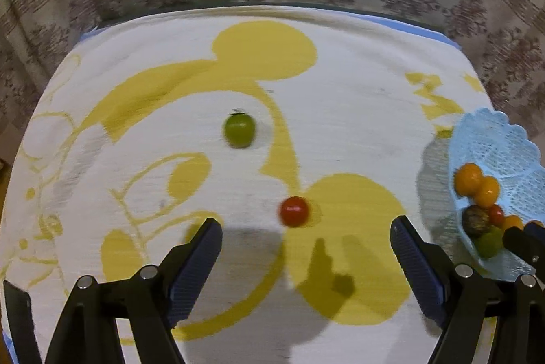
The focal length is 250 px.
Would the green tomato at (239,129) go between two walls 7 centimetres apart? Reply YES or NO.
YES
Measure the width of the red tomato at (293,210) from the image.
around 2.7 centimetres
Find the depth of the red tomato at (293,210).
around 21.8 centimetres
If I'm looking through this camera, how far away is the green tomato at (239,129)?
around 24.4 centimetres
